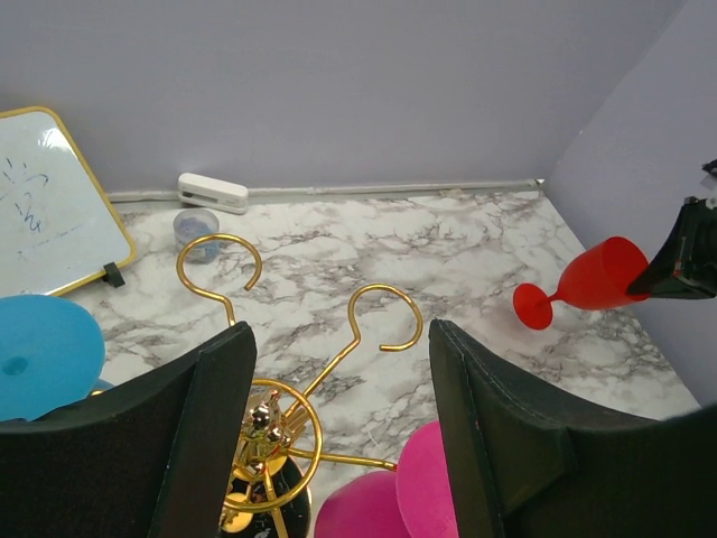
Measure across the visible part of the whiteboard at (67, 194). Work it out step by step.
Physical span ≈ 19.4 cm
Endpoints: (67, 132), (67, 290)
Apparent span = 290 − 132 = 158 px
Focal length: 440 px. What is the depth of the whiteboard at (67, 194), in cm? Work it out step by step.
Depth = focal length × physical span ÷ apparent span = 440 × 19.4 ÷ 158 = 54.0 cm
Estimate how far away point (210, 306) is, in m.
0.58
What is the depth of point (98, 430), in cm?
6.1
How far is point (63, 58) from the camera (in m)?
0.49
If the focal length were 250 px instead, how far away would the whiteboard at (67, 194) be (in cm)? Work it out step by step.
Depth = focal length × physical span ÷ apparent span = 250 × 19.4 ÷ 158 = 30.7 cm
